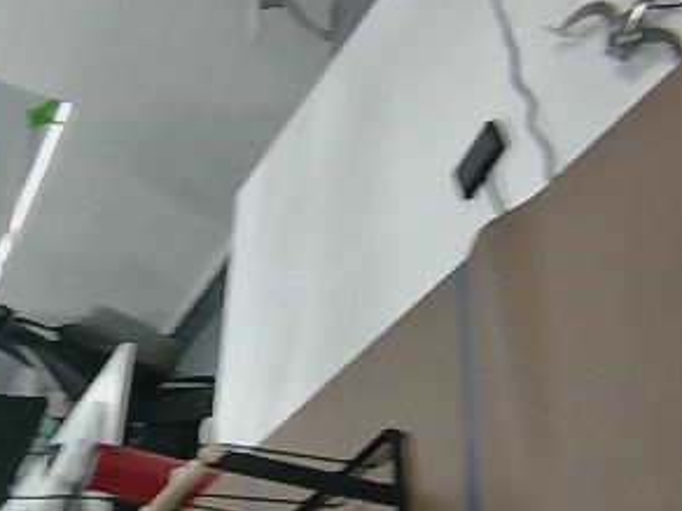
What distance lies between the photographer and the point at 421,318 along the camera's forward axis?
2.725 feet

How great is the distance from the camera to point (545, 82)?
972 millimetres

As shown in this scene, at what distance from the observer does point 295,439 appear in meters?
0.946

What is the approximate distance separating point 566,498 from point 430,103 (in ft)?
1.898

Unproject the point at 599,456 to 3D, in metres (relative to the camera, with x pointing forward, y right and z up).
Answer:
(0.631, 0.144, -0.114)

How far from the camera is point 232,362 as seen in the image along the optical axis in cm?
136.8

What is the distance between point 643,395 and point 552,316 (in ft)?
0.326

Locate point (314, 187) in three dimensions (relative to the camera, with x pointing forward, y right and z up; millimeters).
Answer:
(1328, -34, 83)

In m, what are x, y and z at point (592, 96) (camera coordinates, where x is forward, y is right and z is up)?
(0.909, 0.200, 0.128)

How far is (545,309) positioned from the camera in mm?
710

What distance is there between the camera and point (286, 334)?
1.261 metres

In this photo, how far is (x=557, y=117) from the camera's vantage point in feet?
3.097

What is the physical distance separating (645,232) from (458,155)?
1.379ft

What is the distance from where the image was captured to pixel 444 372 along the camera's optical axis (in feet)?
2.570

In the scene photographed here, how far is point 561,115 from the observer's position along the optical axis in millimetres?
939
